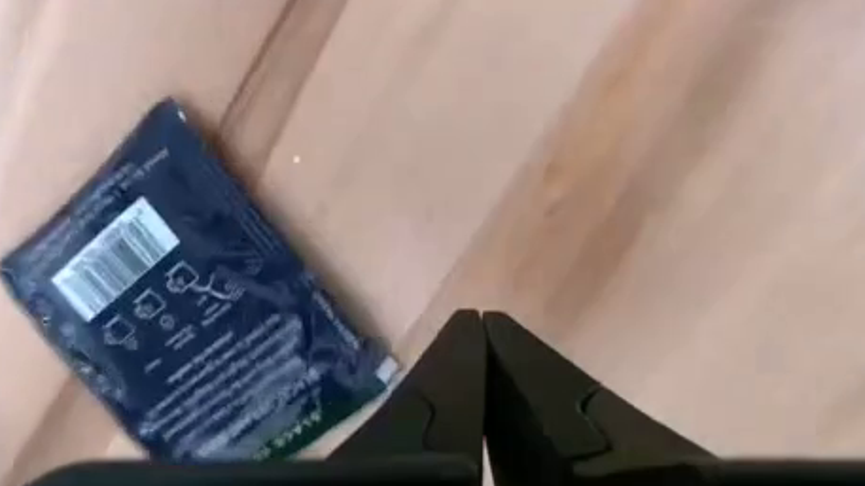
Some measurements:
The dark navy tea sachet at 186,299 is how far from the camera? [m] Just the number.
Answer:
0.129
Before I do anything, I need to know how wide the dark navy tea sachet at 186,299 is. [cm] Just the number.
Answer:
7.3
